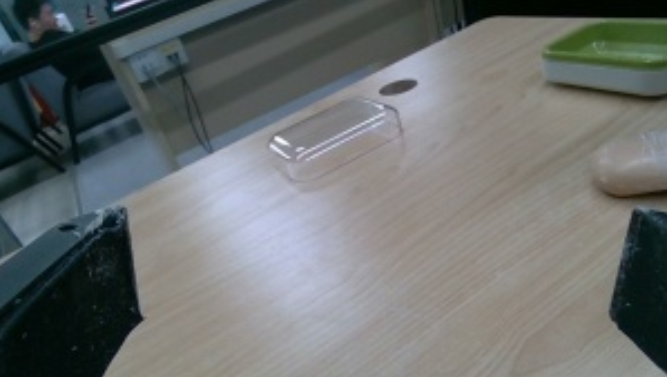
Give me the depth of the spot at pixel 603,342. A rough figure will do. 24 centimetres
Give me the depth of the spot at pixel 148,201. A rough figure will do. 57 centimetres
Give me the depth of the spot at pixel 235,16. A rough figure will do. 142 centimetres
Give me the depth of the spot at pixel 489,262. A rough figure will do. 32 centimetres
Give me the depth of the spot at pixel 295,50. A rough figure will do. 152 centimetres
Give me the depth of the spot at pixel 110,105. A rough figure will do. 291 centimetres
